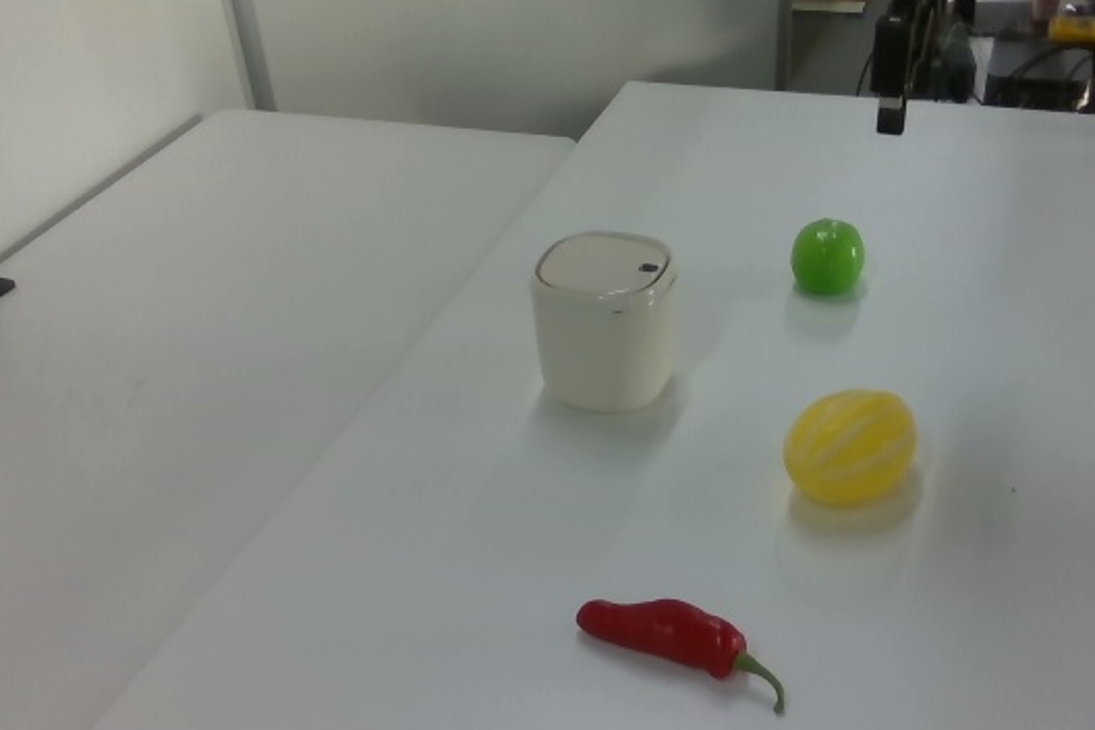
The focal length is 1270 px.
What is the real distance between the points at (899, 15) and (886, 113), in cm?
8.0
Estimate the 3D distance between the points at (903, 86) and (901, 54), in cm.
2.6
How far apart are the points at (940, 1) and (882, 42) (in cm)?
8.1
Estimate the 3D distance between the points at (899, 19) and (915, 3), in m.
0.022
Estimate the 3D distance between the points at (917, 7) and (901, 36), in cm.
3.4
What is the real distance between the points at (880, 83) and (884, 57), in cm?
2.4
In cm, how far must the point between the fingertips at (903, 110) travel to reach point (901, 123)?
4.6
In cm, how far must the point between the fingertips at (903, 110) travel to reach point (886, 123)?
5.0
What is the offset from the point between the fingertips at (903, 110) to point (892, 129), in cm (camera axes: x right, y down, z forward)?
-1.9, 2.5, -3.9
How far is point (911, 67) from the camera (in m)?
1.001
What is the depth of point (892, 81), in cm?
99.3
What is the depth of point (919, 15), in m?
0.986
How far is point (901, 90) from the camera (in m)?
0.988
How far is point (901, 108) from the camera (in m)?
1.024
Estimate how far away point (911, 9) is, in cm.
97.6
